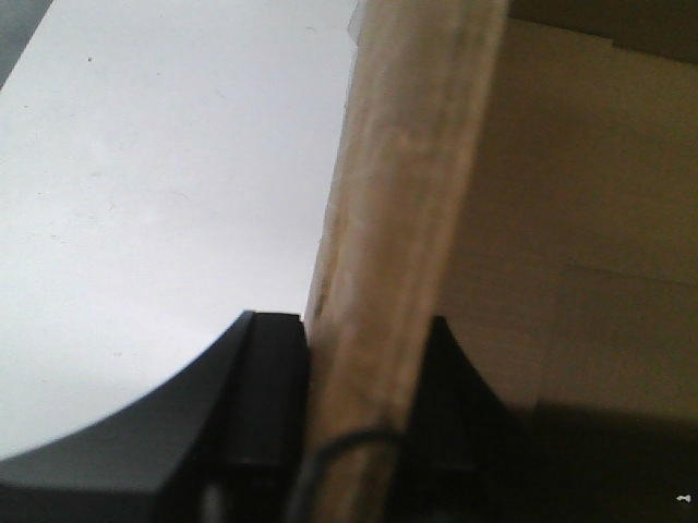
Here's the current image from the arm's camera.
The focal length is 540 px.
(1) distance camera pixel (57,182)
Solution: Looks like 457 mm.
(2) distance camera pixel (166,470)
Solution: Looks like 59 mm.
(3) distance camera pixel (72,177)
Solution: Looks like 460 mm.
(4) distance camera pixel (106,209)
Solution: Looks like 451 mm.
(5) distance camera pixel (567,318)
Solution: Looks like 313 mm.
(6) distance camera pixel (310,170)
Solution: Looks like 470 mm.
